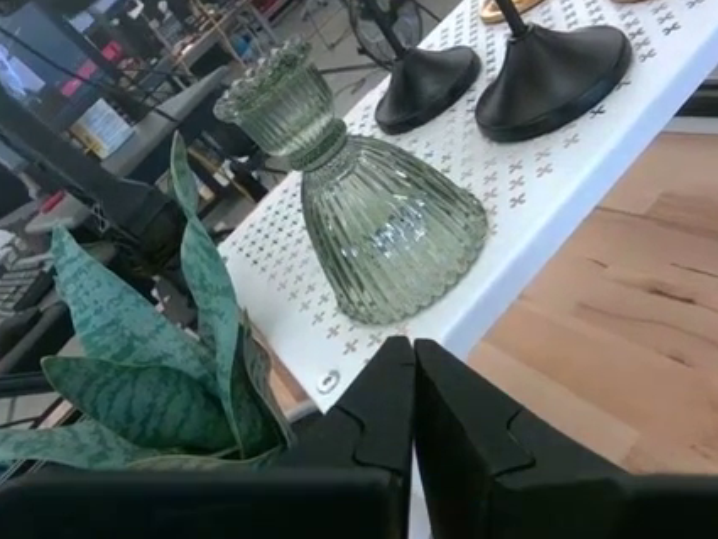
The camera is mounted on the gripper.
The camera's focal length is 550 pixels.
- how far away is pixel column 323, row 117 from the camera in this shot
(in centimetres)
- 18.3 cm
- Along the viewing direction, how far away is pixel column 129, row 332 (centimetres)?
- 26.8 cm
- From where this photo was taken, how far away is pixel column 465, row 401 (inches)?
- 2.9 in
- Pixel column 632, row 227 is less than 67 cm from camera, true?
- yes
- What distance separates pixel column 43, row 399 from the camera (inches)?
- 30.5 in
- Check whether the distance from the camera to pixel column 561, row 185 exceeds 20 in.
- no
